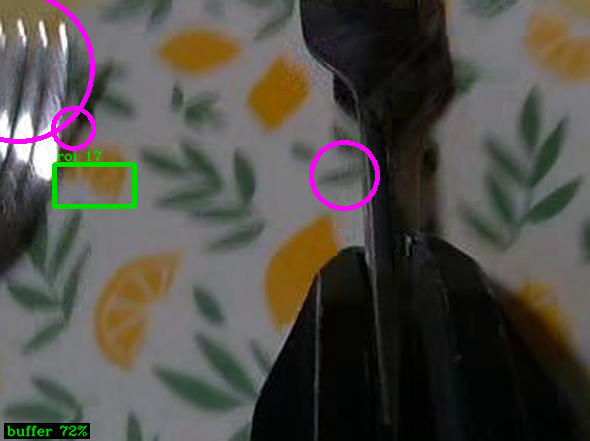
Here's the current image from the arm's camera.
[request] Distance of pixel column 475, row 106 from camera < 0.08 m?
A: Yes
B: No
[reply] B
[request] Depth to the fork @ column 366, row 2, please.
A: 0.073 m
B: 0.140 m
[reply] B
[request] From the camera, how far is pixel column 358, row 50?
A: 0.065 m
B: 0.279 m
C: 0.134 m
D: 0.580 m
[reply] C
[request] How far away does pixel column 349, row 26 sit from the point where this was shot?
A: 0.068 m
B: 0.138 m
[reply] B
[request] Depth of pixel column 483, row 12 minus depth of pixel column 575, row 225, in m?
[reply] 0.022 m
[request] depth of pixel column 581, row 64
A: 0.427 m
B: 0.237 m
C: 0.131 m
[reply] C
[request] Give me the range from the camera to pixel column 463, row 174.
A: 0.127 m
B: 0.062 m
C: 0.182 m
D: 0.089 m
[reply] A
